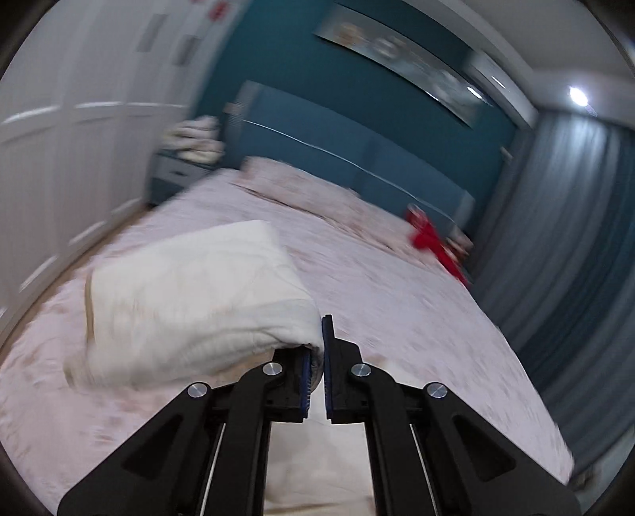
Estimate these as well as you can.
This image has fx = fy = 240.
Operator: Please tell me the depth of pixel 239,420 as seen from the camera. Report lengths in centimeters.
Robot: 4.9
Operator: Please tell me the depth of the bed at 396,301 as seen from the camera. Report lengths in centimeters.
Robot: 88.5
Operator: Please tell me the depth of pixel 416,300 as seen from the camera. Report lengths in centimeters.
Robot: 96.8
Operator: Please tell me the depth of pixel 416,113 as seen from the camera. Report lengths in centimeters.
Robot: 151.9
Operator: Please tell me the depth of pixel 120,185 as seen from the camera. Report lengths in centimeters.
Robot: 103.1
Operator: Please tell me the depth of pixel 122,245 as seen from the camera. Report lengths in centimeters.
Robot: 48.1
